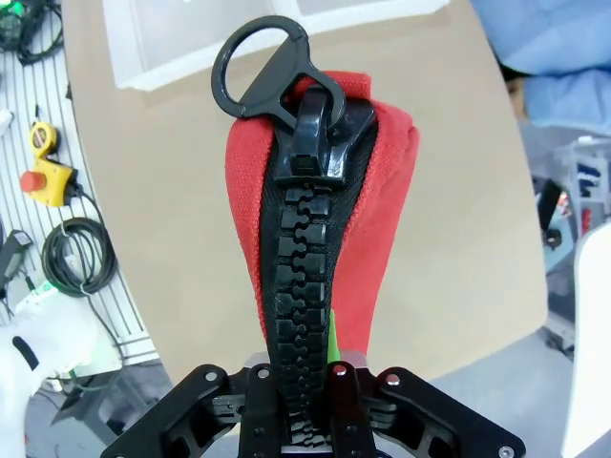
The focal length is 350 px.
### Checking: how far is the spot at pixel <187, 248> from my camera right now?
about 43.4 cm

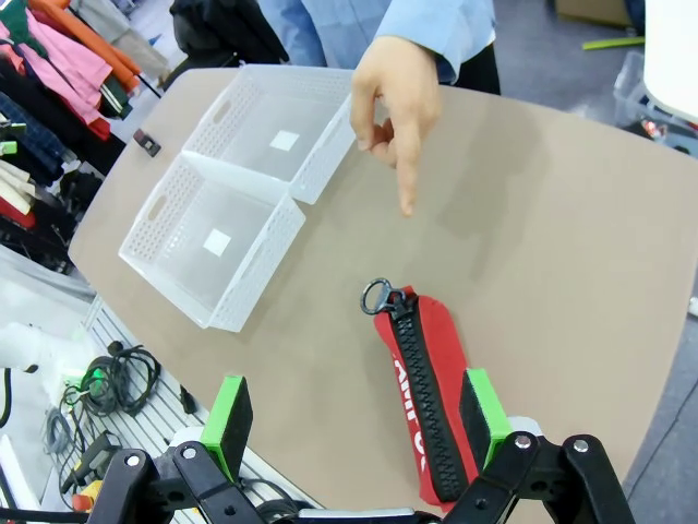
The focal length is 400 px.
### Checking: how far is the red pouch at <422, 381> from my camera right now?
about 32.7 cm

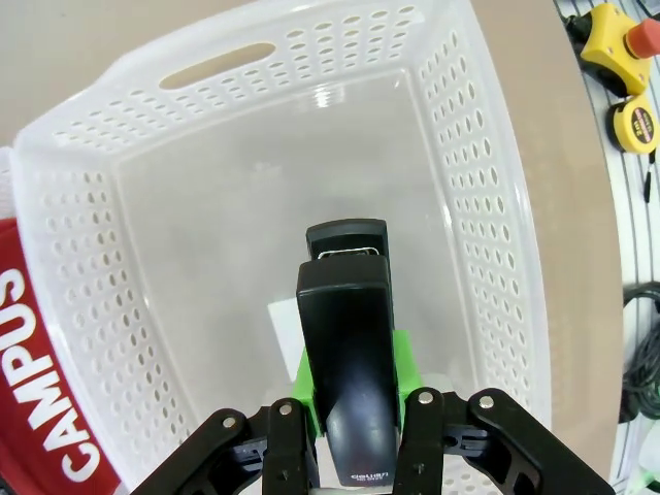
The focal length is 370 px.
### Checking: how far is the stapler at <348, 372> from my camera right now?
about 10.9 cm

